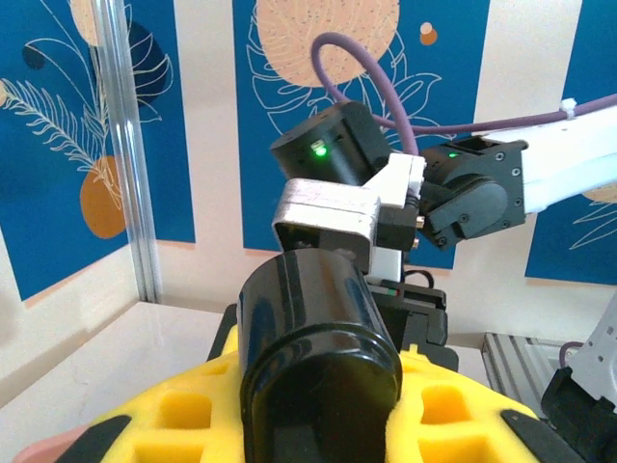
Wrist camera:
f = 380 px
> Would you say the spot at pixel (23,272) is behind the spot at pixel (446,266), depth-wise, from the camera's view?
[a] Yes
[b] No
b
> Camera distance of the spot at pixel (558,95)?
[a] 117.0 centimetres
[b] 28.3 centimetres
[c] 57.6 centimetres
c
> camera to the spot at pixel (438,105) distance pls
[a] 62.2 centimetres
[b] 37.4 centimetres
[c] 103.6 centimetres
a
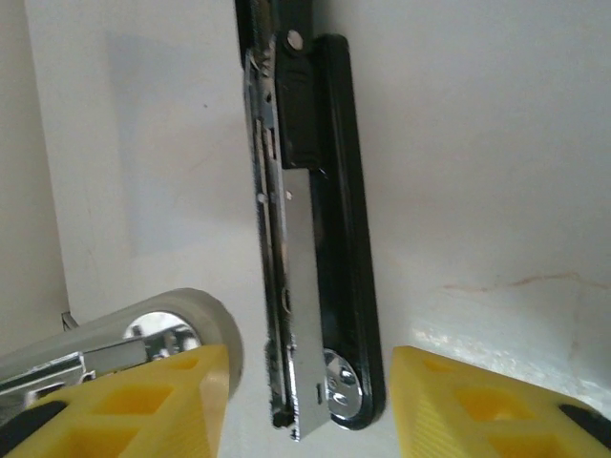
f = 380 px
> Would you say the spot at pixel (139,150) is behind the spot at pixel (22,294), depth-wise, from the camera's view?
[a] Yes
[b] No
b
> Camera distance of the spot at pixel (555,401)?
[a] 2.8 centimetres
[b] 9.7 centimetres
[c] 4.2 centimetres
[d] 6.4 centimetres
d
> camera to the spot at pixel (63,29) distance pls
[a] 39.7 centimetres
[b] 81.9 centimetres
a
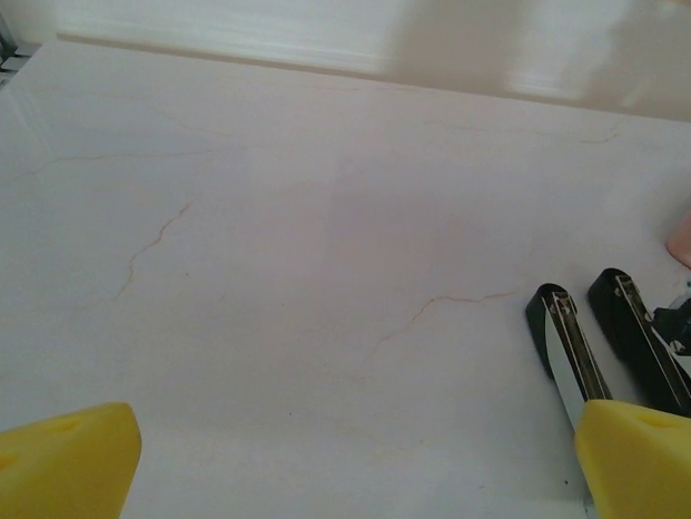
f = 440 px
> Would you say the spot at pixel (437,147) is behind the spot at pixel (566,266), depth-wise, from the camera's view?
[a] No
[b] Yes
b
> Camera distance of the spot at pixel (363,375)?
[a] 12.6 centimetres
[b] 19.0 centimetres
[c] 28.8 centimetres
c
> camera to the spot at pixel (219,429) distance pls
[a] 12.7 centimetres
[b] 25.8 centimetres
b
